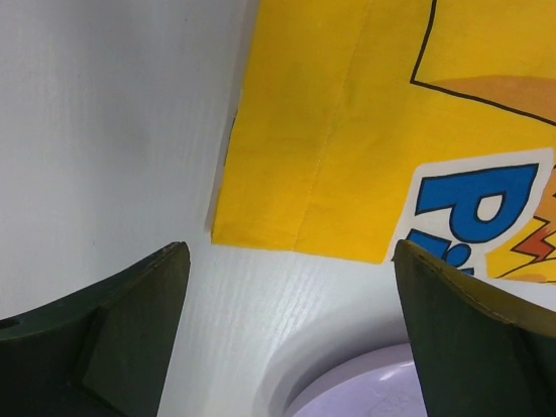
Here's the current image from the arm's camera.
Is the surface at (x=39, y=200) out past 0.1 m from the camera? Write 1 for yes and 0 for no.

1

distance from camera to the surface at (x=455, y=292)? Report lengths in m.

0.094 m

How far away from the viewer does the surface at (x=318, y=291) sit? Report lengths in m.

0.235 m

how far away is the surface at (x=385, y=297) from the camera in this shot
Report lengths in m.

0.245 m

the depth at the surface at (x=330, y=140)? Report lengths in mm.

179 mm

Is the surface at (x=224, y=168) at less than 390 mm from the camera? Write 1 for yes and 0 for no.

1

